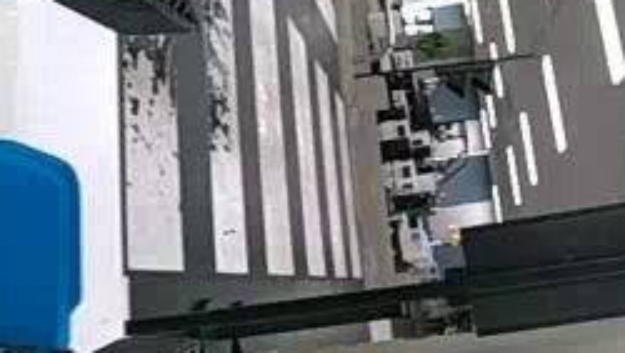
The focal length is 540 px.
Give a pixel on the blue bin, and its distance along the optical axis in metres.

x=8, y=244, 0.47 m

Is the surface at x=213, y=239 nearer the camera than the surface at x=108, y=98, or is it the reverse?

the surface at x=108, y=98

